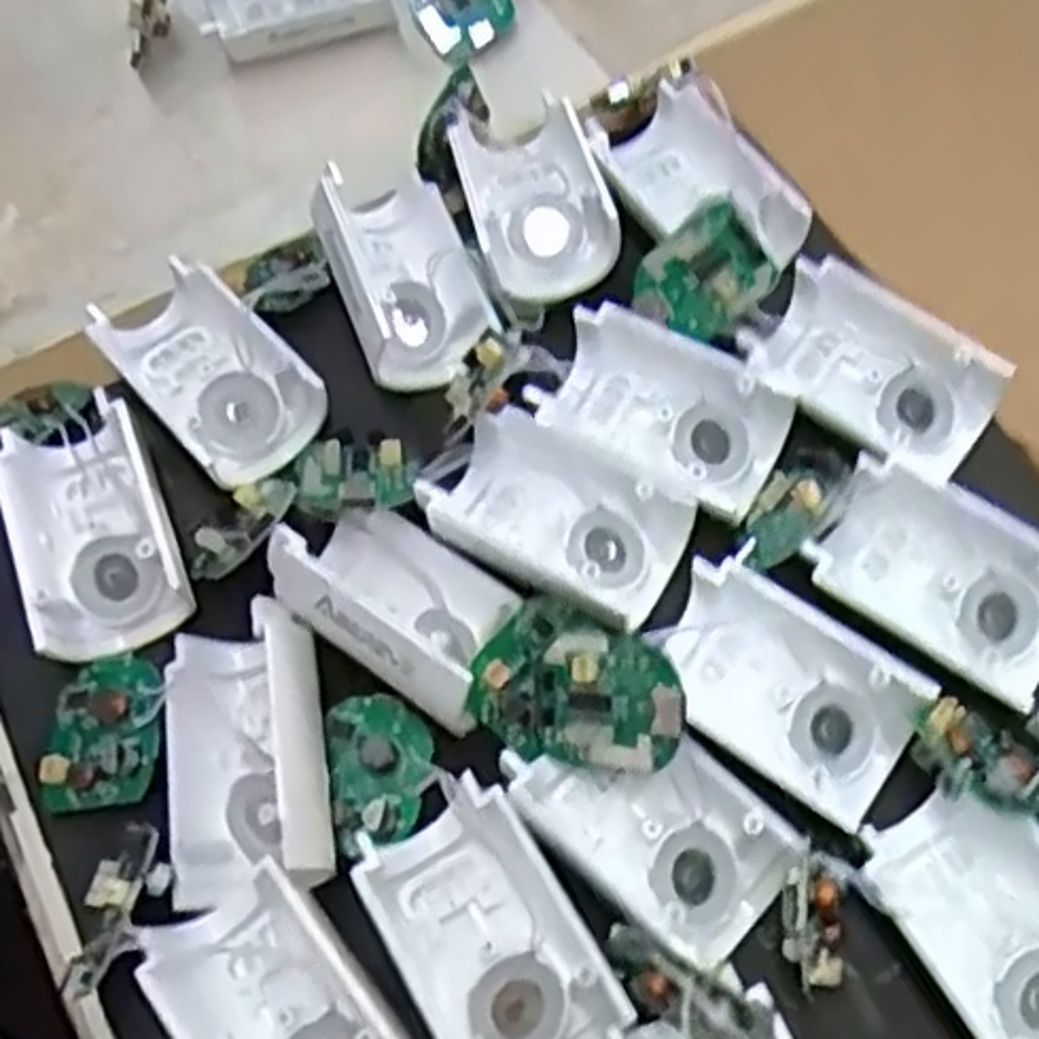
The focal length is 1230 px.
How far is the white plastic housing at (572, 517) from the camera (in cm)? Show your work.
Endpoints: (417, 481), (658, 603)
Actual span ~ 6.3 cm
Apparent span = sqrt((658 - 417)**2 + (603 - 481)**2) = 270 px
Depth = focal length * actual span / apparent span = 1230 * 6.3 / 270 = 28.7 cm
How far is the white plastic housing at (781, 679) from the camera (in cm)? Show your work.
Endpoints: (660, 633), (891, 774)
Actual span ~ 5.8 cm
Apparent span = sqrt((891 - 660)**2 + (774 - 633)**2) = 271 px
Depth = focal length * actual span / apparent span = 1230 * 5.8 / 271 = 26.3 cm
